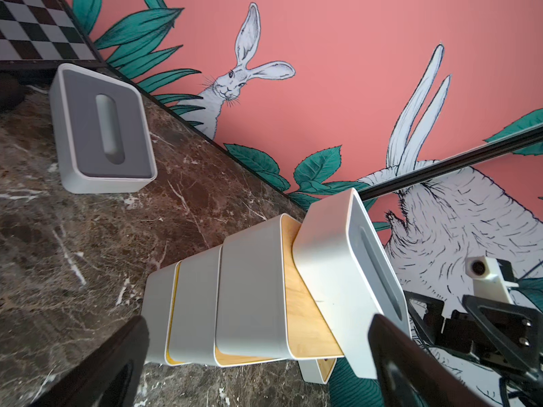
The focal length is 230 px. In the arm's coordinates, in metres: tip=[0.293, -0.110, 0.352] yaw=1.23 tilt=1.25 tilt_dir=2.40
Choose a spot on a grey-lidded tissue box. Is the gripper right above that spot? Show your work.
Grey-lidded tissue box: pixel (106, 160)
Spot straight below the gripper: (41, 350)
Gap right in the picture: about -0.030 m (as if seen from straight overhead; perspective puts the point's pixel right of the landing spot)
Gap up in the picture: about 0.231 m
Picture right, in the arm's axes = (cos(yaw), sin(yaw)) = (cos(1.23), sin(1.23)) = (0.334, 0.942)
Picture up, in the arm's axes = (-sin(yaw), cos(yaw)) = (-0.942, 0.334)
Move = gap right * picture right + gap up * picture up = -0.030 * (0.334, 0.942) + 0.231 * (-0.942, 0.334) = (-0.228, 0.049) m
Target = tip + move = (0.293, -0.110) + (-0.228, 0.049) = (0.065, -0.061) m
Length of the move = sqrt((-0.228)^2 + 0.049^2) = 0.233 m
Lined up (within 0.02 m)? 0.233 >= 0.02, so no
